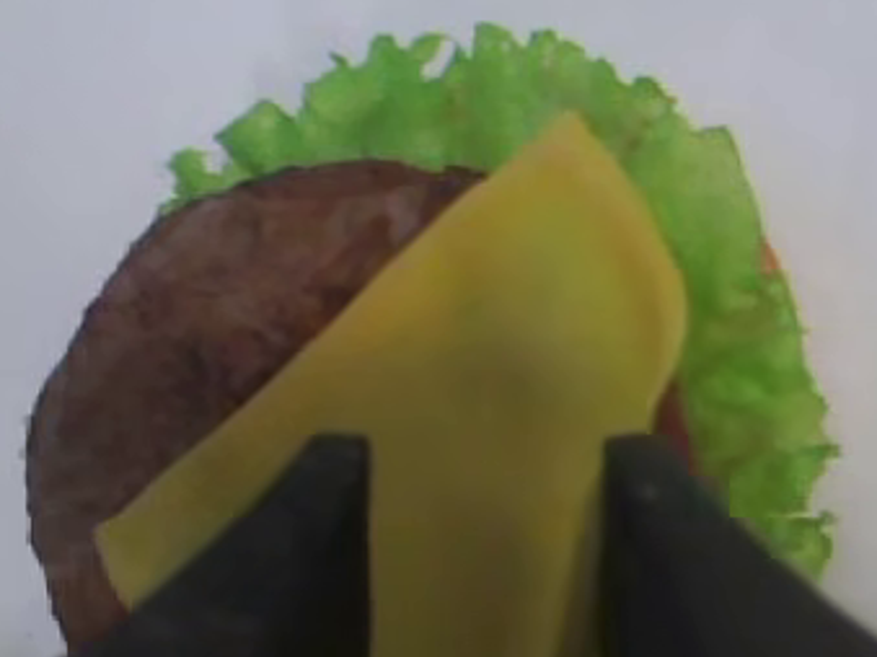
Euclidean distance, fingertips → the yellow cheese slice? No need to be exact. Don't use digits. Three centimetres.
